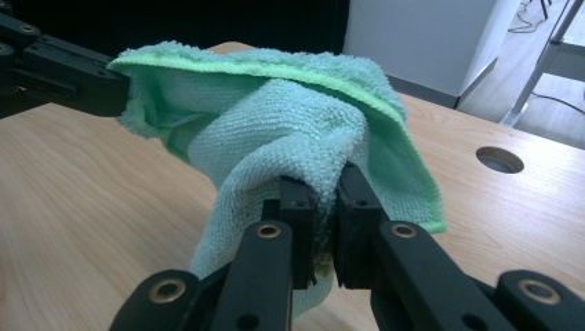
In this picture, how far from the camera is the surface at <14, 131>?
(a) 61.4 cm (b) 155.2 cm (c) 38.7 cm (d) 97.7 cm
c

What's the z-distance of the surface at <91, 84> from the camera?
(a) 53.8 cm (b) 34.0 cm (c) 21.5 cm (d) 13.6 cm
d

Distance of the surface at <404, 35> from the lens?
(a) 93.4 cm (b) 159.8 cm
b

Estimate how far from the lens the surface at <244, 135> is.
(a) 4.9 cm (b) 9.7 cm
b

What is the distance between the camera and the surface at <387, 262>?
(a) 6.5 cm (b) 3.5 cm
a

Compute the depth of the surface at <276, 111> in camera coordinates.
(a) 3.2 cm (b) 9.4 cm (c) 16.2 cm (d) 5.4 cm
b

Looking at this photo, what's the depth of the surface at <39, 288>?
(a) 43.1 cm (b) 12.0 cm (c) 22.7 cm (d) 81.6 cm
c

